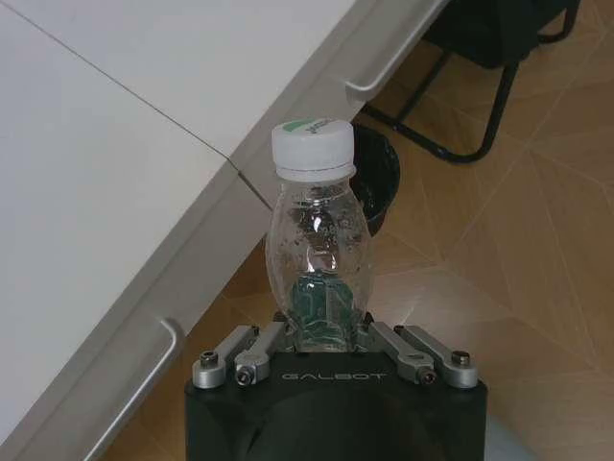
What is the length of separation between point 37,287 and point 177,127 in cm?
14.6

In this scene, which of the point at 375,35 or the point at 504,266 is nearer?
the point at 375,35

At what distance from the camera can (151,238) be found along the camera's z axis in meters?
0.250

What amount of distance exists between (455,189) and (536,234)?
0.202 m

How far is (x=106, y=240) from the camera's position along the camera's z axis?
255 millimetres

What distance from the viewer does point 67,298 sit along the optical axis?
0.250 m

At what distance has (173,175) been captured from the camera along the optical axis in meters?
0.258

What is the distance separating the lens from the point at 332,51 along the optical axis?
0.907 feet

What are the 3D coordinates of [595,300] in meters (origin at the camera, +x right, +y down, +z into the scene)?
(0.642, 0.143, 0.804)

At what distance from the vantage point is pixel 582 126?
91.2cm

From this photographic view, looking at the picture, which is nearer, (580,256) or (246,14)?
(246,14)

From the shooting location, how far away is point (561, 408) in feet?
2.542

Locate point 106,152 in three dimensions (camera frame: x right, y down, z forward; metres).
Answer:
(-0.141, -0.060, 0.272)

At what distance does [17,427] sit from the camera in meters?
0.239

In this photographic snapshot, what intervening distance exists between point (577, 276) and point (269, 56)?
2.865ft

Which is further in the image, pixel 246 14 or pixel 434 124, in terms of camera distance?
pixel 434 124

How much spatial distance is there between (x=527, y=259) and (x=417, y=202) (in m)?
0.267

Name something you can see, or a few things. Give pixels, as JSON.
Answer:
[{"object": "clear plastic bottle", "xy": [315, 241]}, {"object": "drawer handle", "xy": [149, 376]}]
